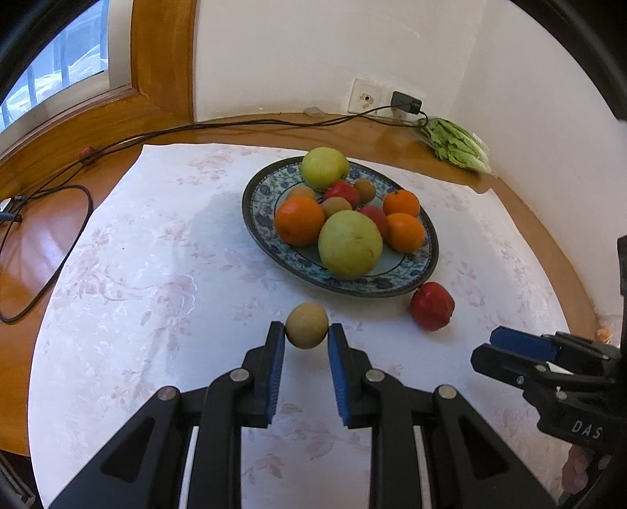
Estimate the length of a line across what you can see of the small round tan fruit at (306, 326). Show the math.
Real size ≈ 2.5 cm
Opposite edges: (299, 349), (314, 302)
Size in pixels = √((314 − 299)² + (349 − 302)²) = 49 px
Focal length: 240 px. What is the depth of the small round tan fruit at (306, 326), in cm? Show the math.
Distance = focal length × real size ÷ size in pixels = 240 × 2.5 ÷ 49 = 12.2 cm
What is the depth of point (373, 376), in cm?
7.7
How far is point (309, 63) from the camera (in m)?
0.335
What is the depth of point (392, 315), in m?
0.164
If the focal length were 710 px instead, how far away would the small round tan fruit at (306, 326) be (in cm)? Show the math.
Distance = focal length × real size ÷ size in pixels = 710 × 2.5 ÷ 49 = 36.2 cm
